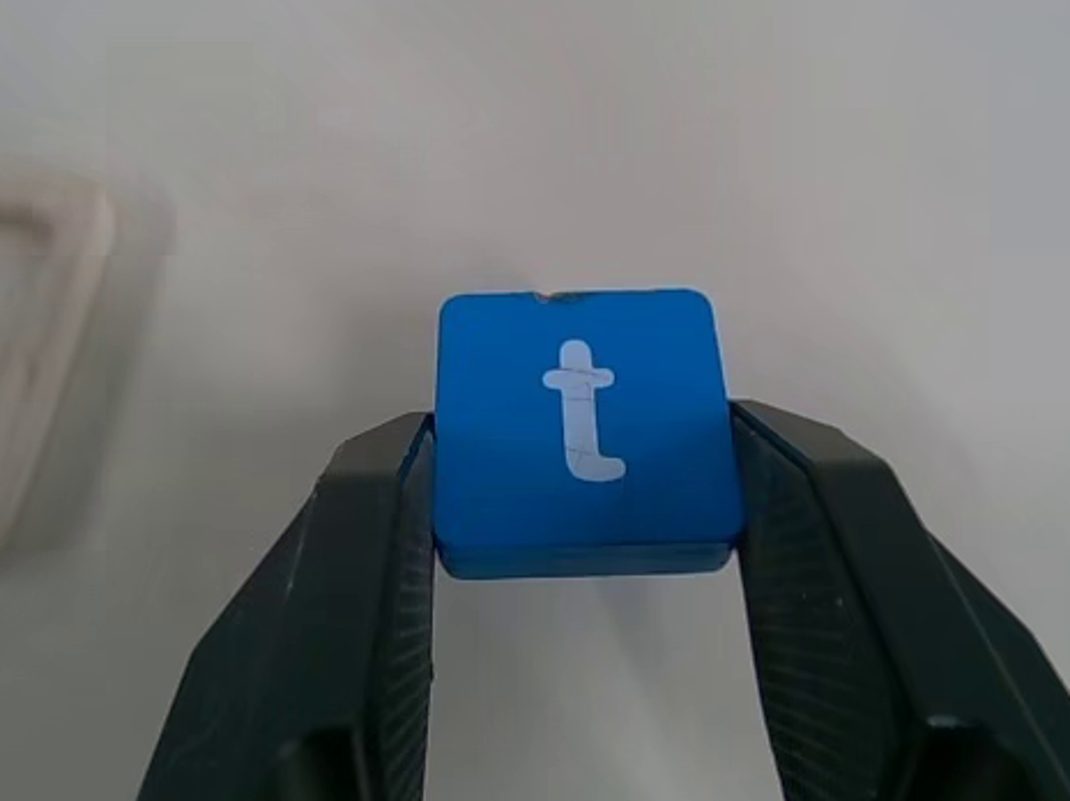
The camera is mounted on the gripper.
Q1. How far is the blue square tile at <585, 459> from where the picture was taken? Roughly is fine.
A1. approx. 0.10 m

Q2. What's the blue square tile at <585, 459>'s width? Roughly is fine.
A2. approx. 0.03 m

